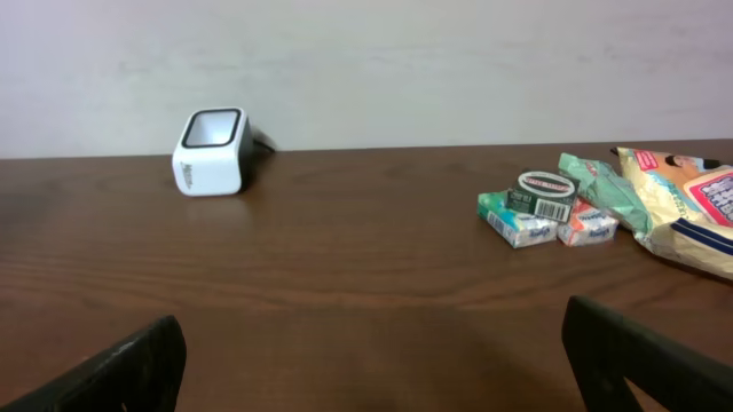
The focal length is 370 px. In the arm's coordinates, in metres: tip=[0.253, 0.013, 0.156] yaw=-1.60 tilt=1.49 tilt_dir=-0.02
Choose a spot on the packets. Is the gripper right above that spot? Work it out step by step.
Packets: at (548, 208)
Spot straight below the gripper: below the picture
Gap right in the picture ≈ 0.179 m
Gap up in the picture ≈ 0.257 m
Picture right, in the arm's axes = (cos(yaw), sin(yaw)) = (cos(-1.60), sin(-1.60)) = (-0.029, -1.000)
Picture up, in the arm's axes = (-sin(yaw), cos(yaw)) = (1.000, -0.029)
Move = gap right × picture right + gap up × picture up = 0.179 × (-0.029, -1.000) + 0.257 × (1.000, -0.029) = (0.252, -0.186) m
Goal = tip + move = (0.253, 0.013) + (0.252, -0.186) = (0.505, -0.173) m
Distance to move = √(0.252² + (-0.186)²) = 0.313 m
Lined up (within 0.02 m)? 0.313 ≥ 0.02, so no
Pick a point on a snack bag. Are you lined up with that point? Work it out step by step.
Snack bag: at (685, 197)
Spot straight below the gripper: below the picture
Gap right in the picture ≈ 0.323 m
Gap up in the picture ≈ 0.269 m
Picture right, in the arm's axes = (cos(yaw), sin(yaw)) = (cos(-1.60), sin(-1.60)) = (-0.029, -1.000)
Picture up, in the arm's axes = (-sin(yaw), cos(yaw)) = (1.000, -0.029)
Move = gap right × picture right + gap up × picture up = 0.323 × (-0.029, -1.000) + 0.269 × (1.000, -0.029) = (0.260, -0.331) m
Goal = tip + move = (0.253, 0.013) + (0.260, -0.331) = (0.513, -0.318) m
Distance to move = √(0.260² + (-0.331)²) = 0.421 m
Lined up (within 0.02 m)? 0.421 ≥ 0.02, so no
